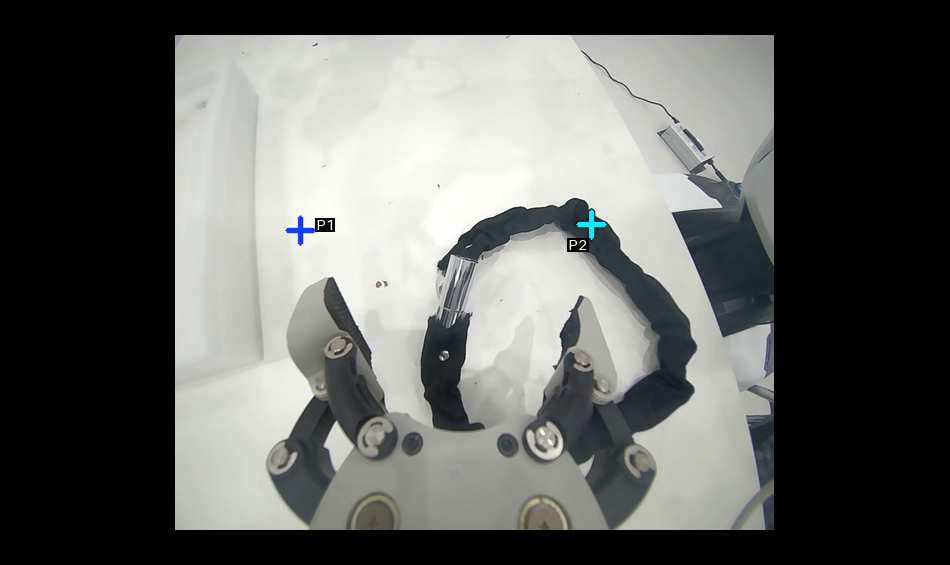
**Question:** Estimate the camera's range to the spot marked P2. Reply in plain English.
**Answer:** Relative to the camera, the spot marked P2 sits at a depth of 17.7 cm.

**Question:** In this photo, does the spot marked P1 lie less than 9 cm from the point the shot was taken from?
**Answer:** no

